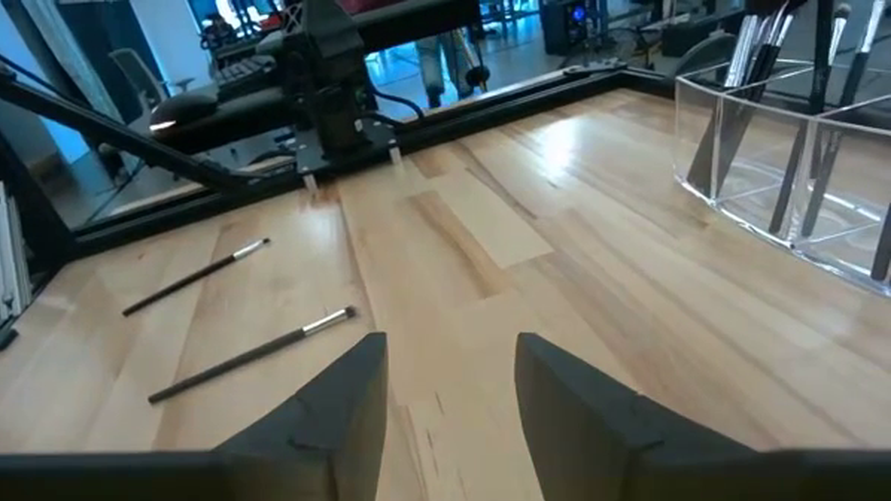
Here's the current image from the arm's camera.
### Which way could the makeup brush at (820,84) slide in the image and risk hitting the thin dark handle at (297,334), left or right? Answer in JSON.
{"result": "left"}

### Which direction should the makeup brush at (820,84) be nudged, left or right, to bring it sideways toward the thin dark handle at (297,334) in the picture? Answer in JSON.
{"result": "left"}

